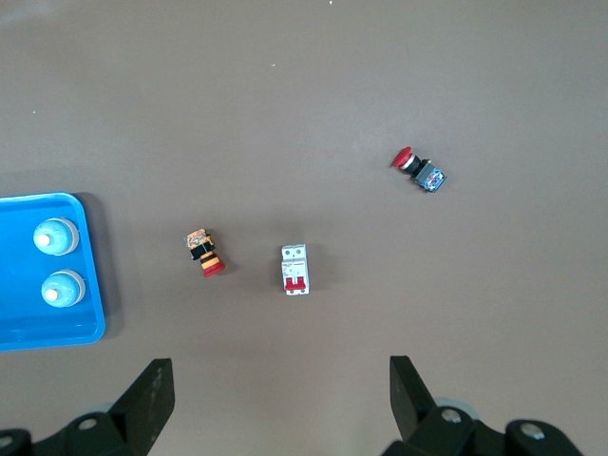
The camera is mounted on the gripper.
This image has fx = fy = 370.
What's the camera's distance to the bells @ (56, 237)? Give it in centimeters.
Roughly 59.7 centimeters from the viewpoint.
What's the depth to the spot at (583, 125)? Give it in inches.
22.5 inches.
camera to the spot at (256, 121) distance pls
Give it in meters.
That's 0.592 meters.
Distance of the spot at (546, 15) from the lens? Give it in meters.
0.550 meters, roughly.
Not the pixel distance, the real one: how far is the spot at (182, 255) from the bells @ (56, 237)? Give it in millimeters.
About 203 millimeters.
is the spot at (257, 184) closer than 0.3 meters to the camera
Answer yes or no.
No
